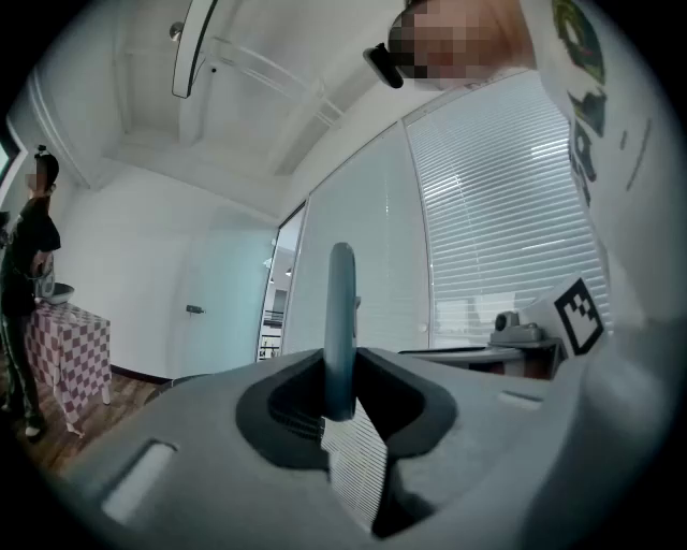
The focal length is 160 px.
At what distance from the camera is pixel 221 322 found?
5.565 ft

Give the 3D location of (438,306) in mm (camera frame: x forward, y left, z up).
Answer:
(516, -333, -122)

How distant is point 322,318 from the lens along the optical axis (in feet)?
3.12

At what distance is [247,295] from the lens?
1.98 meters

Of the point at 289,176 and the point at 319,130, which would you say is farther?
the point at 289,176

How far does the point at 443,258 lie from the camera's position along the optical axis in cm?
53.7

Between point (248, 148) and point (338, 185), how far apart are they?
7.530ft

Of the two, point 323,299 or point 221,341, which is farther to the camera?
point 221,341

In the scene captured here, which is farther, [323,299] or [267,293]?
[267,293]

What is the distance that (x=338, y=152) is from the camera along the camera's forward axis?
4.689ft

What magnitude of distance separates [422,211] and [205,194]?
2597mm

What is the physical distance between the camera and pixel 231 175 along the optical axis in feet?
6.51

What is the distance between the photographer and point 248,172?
2183mm

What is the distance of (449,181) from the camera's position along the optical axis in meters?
0.56

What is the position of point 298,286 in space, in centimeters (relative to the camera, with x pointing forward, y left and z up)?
(128.7, 36.6, -11.5)

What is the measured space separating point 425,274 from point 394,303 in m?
0.17

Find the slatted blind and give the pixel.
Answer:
(506, 216)

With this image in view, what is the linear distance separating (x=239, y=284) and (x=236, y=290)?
96mm
